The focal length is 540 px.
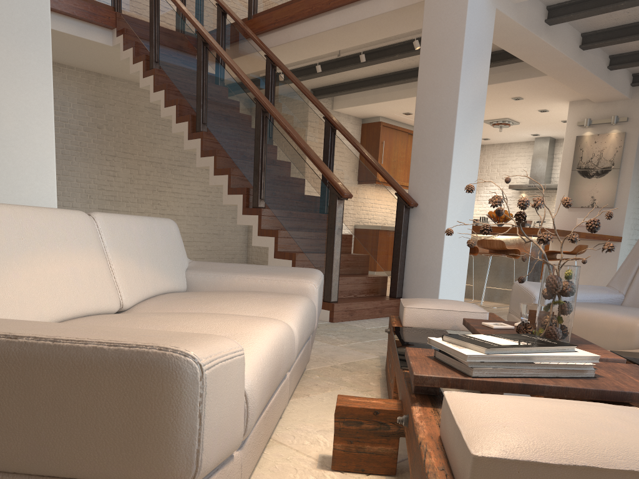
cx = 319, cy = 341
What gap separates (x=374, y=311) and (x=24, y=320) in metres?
3.84

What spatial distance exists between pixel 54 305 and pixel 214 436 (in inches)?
36.5

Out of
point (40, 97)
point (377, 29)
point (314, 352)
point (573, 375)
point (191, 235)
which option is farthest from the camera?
point (191, 235)

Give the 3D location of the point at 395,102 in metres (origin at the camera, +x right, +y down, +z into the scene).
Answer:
(1.20, -3.76, 8.57)

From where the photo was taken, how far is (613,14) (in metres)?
5.44

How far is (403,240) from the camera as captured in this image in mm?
5070

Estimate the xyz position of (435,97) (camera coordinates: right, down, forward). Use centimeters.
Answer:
(101, -213, 476)

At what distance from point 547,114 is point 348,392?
8146 mm

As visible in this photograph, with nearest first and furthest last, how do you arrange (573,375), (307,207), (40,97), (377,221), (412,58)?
(573,375), (40,97), (307,207), (377,221), (412,58)

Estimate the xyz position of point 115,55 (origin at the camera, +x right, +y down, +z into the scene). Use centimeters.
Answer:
(-268, -375, 715)

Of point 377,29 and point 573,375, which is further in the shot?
point 377,29

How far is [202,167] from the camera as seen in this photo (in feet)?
18.7

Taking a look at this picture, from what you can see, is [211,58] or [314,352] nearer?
[314,352]

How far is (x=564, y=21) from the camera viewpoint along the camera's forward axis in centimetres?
534

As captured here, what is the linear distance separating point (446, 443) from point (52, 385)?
0.72 m

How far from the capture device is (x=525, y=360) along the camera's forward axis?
1.41m

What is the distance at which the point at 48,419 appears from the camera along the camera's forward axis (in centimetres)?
93

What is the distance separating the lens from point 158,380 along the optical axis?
0.90 metres

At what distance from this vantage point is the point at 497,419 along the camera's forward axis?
0.95 metres

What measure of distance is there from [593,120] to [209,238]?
21.0 feet

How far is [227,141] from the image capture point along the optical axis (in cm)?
538

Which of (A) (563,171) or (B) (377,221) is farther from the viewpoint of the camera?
(A) (563,171)

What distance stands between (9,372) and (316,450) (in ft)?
3.61
